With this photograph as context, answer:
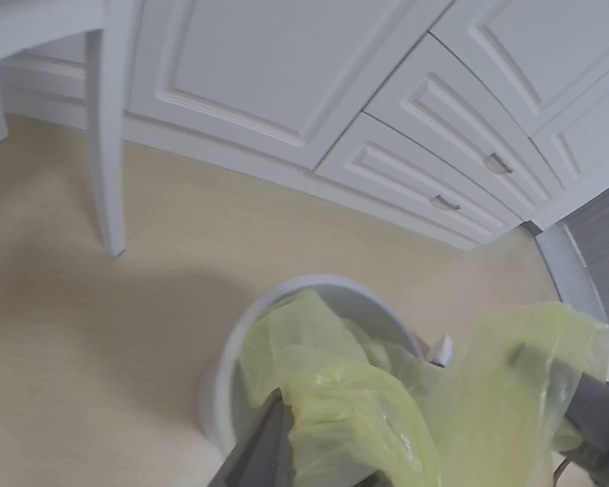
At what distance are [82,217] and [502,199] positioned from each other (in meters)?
1.04

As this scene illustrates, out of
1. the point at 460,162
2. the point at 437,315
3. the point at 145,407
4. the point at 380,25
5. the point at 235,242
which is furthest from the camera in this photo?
the point at 437,315

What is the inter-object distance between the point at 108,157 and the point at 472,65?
566 millimetres

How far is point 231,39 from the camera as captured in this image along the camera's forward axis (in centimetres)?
35.1

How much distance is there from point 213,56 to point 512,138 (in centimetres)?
65.1

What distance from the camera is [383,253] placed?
730mm

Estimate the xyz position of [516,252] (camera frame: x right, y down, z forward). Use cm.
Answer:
(133.9, 4.8, 146.4)

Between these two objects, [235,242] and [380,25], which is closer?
[380,25]

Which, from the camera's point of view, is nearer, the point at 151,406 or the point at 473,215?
the point at 151,406

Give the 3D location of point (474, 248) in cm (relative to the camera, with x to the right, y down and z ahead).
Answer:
(75.1, 1.9, 109.4)

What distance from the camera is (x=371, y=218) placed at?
2.554 ft

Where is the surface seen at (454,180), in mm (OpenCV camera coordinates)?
(387, -164, 647)

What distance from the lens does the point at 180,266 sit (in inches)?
17.11

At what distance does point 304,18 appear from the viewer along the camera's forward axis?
0.33 meters

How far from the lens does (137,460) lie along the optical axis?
26.1cm

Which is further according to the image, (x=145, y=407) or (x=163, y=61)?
(x=163, y=61)

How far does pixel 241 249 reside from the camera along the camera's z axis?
51.3 centimetres

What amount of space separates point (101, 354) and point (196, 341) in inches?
5.60

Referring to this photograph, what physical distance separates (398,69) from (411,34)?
2.54 inches

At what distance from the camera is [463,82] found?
417mm

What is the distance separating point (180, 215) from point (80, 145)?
0.26m

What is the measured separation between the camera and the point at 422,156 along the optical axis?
57.8cm

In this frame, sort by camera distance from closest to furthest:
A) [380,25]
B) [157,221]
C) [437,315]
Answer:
[380,25]
[157,221]
[437,315]
